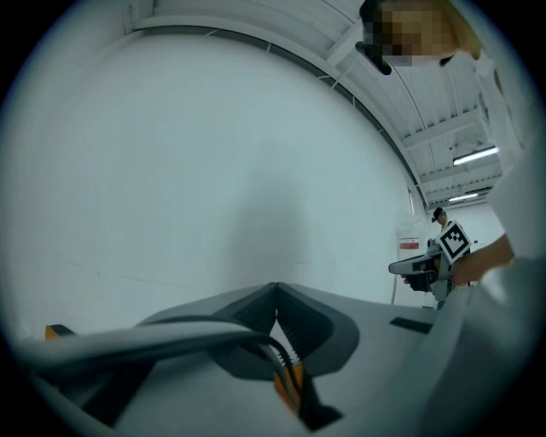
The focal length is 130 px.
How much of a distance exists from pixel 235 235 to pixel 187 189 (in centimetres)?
18.8

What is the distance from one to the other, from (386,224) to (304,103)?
3.140 feet

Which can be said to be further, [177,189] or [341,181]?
[341,181]

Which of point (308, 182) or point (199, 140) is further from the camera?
point (308, 182)

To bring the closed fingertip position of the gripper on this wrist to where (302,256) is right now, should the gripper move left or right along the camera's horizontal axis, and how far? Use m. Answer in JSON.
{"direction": "right", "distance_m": 0.095}

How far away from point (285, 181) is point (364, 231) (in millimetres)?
536

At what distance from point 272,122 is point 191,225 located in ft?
1.639

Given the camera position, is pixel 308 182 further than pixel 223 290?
Yes

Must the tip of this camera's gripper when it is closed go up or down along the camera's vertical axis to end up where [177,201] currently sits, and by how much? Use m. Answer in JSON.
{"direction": "up", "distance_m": 0.099}

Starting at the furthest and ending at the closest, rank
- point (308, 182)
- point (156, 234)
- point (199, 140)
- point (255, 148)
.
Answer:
1. point (308, 182)
2. point (255, 148)
3. point (199, 140)
4. point (156, 234)

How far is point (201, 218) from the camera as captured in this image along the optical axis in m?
0.325

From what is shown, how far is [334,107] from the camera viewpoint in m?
0.736

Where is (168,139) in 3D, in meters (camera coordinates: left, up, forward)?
(0.324, 0.242, 0.295)

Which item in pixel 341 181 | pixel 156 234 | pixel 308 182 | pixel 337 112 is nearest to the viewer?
pixel 156 234

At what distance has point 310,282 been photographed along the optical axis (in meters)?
0.446

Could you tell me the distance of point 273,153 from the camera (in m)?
0.449

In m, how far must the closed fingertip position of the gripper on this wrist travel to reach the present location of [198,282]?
0.307

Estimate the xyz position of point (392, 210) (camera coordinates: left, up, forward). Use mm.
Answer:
(-974, 62, 842)

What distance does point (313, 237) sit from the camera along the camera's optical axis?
47.5 cm

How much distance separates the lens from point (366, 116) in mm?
1042

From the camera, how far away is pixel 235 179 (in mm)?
378

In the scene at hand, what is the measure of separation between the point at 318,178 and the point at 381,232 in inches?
24.62

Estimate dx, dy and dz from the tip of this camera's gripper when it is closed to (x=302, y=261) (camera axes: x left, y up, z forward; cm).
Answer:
(-9.5, -10.4, 33.3)

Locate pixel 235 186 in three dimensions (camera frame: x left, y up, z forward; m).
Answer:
(0.117, 0.095, 0.375)

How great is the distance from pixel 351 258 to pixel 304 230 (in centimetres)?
31.3

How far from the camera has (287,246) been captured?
0.425m

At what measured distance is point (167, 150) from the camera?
294 mm
